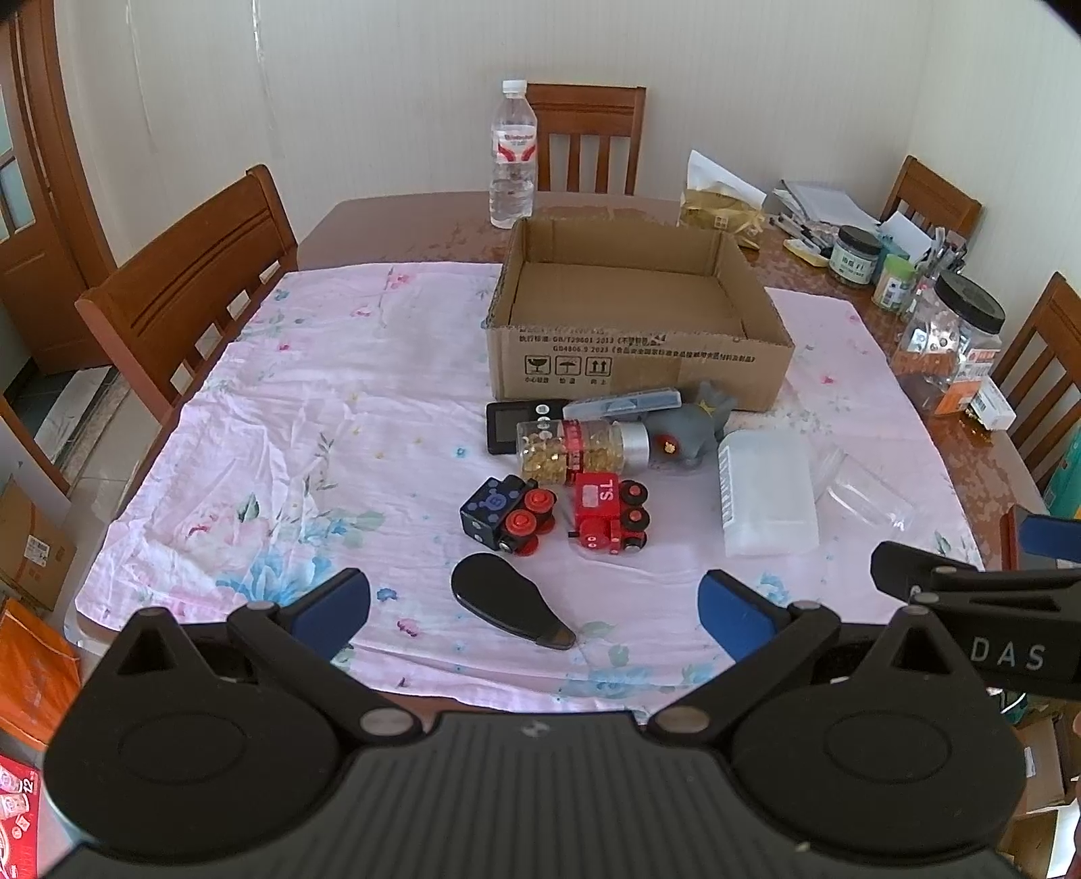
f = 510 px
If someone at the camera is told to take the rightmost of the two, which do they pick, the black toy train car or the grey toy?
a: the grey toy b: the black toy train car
a
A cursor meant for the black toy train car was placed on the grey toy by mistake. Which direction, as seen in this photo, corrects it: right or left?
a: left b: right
a
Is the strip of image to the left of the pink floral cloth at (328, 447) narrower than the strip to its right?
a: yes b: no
a
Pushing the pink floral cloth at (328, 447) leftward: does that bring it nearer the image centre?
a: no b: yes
a
